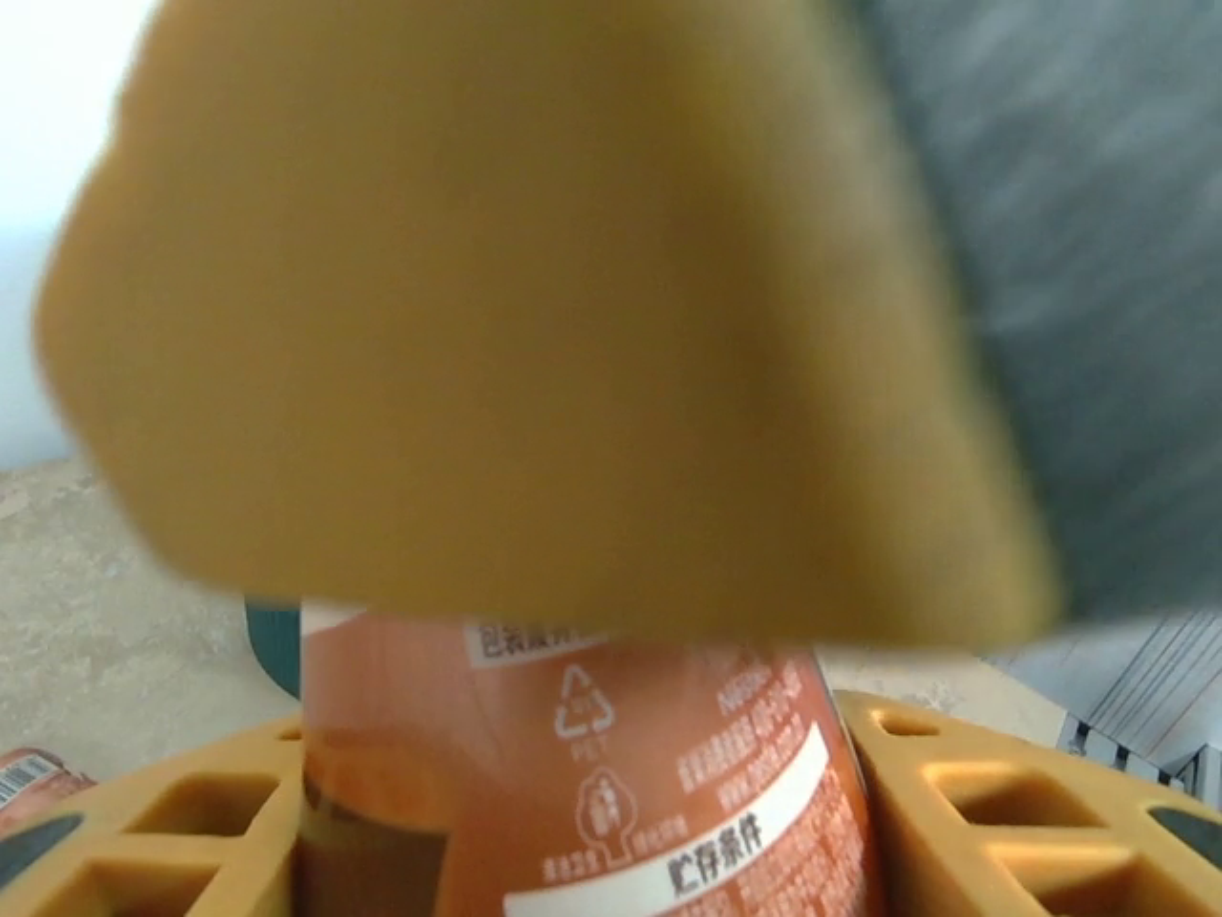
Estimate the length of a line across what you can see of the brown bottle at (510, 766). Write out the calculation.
True span ≈ 4.6 cm
Edges: (306, 766), (854, 766)
Span in the image = 854 - 306 = 548 px
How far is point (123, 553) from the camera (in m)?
0.52
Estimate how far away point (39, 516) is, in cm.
53.3
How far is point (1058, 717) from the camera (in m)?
0.59
